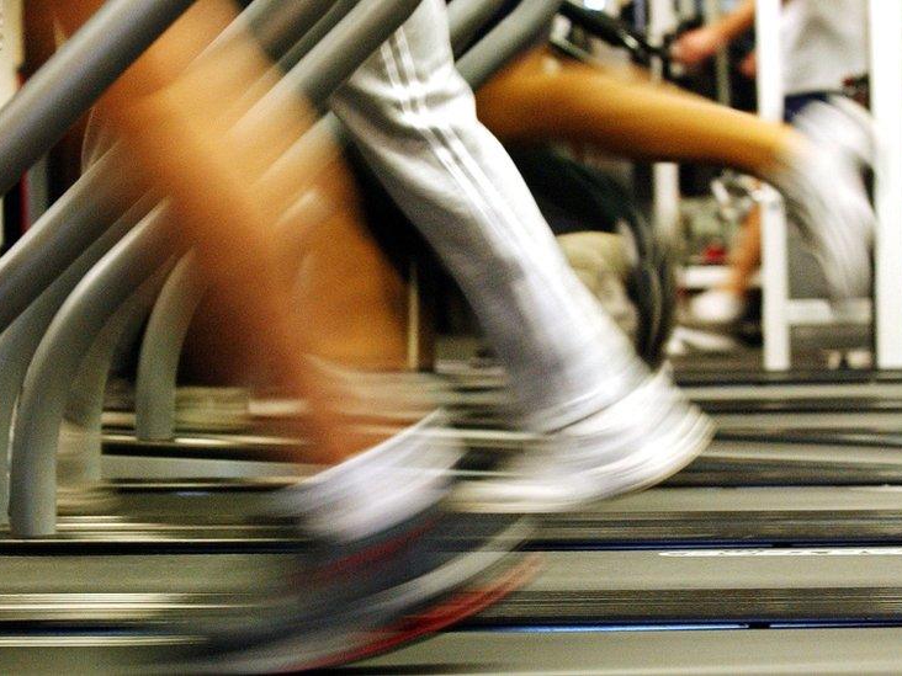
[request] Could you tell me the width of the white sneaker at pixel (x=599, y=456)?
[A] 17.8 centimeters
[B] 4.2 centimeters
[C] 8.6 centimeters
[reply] C
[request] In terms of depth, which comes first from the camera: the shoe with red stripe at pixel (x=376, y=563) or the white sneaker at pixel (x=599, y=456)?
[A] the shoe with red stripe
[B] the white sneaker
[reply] A
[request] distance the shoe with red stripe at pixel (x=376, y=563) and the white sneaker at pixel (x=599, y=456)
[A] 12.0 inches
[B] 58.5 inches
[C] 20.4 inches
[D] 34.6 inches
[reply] C
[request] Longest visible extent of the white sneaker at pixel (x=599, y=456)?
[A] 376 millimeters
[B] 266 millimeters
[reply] B
